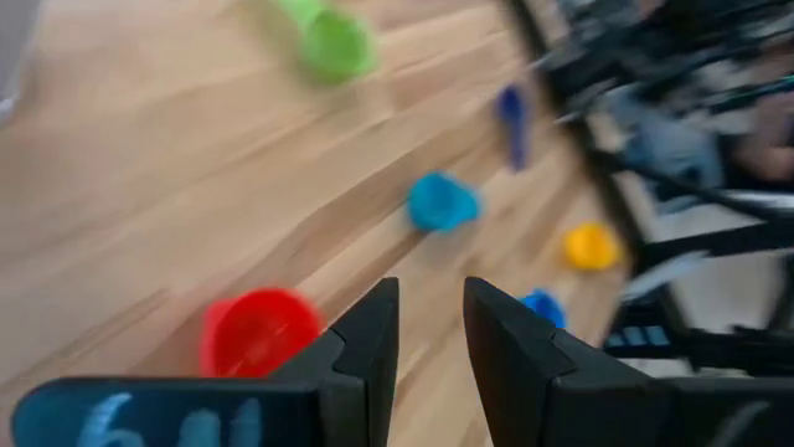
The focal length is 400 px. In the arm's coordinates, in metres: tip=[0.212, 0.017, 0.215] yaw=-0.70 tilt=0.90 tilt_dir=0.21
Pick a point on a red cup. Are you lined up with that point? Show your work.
Red cup: pixel (254, 334)
Where the gripper would land if lowered vertically: (225, 332)
Offset right in the picture ≈ 0.023 m
Offset up in the picture ≈ 0.000 m
Picture right, in the arm's axes = (cos(yaw), sin(yaw)) = (cos(-0.70), sin(-0.70)) = (0.765, -0.644)
Picture up, in the arm's axes = (-sin(yaw), cos(yaw)) = (0.644, 0.765)
Move = offset right × picture right + offset up × picture up = 0.023 × (0.765, -0.644) + 0.000 × (0.644, 0.765) = (0.018, -0.015) m
Goal = tip + move = (0.212, 0.017) + (0.018, -0.015) = (0.230, 0.002) m
Length of the move = √(0.018² + (-0.015)²) = 0.023 m
Lined up (within 0.02 m)? 0.023 ≥ 0.02, so no
